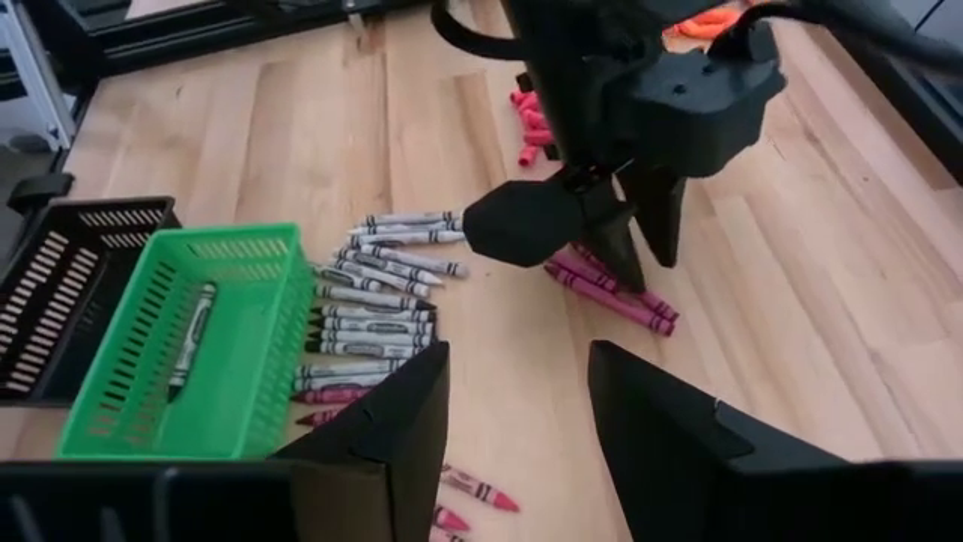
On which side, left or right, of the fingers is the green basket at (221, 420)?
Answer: Left
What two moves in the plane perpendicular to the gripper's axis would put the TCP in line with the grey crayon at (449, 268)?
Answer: Left 3.1 cm / down 6.2 cm
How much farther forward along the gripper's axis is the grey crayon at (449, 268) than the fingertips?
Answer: 22.8 cm
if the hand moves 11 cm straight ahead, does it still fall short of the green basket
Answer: Yes
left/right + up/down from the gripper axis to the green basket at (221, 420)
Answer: Left 17.7 cm / down 14.5 cm
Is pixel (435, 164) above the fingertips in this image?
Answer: Yes
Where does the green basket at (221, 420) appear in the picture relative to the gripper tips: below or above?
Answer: Below
